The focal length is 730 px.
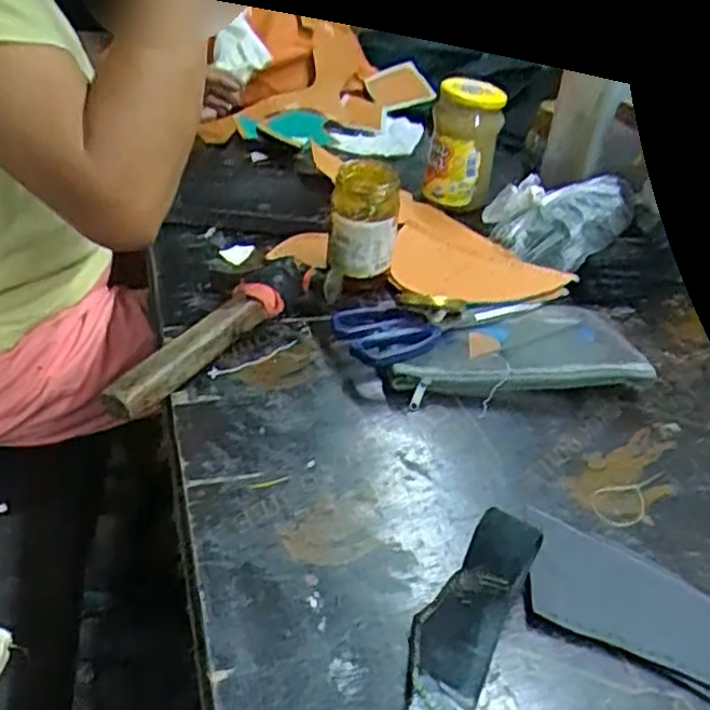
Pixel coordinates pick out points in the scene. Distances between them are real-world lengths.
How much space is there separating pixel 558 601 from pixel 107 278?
53.5 cm

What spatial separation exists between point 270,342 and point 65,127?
0.260 metres

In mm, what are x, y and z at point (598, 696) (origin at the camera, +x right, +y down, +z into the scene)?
(122, 171, 366)

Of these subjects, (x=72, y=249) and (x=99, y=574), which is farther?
(x=99, y=574)

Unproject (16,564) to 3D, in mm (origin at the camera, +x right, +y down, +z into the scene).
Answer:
(-312, 194, 673)

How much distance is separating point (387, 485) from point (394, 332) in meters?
0.144

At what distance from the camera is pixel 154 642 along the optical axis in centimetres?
111.2

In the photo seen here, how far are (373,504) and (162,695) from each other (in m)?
0.785

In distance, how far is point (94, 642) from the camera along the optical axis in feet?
3.726

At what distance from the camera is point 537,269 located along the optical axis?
2.197ft

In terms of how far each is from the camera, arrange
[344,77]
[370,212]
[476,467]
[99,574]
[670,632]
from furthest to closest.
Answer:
[99,574] → [344,77] → [370,212] → [476,467] → [670,632]

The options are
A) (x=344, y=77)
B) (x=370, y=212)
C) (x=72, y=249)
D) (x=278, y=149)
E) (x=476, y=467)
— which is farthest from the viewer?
(x=344, y=77)

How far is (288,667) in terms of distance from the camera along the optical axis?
0.362 metres

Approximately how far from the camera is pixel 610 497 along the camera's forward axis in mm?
478

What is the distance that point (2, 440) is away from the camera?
2.428ft

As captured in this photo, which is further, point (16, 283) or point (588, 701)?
point (16, 283)

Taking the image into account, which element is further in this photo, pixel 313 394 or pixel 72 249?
pixel 72 249

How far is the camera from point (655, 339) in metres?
0.632

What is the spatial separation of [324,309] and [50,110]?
26.8 cm

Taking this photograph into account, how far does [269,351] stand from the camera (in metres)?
0.569

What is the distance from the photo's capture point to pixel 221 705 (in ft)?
1.124

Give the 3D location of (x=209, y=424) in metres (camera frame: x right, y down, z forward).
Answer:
(-0.101, 0.048, 0.506)

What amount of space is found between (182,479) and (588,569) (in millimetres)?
251
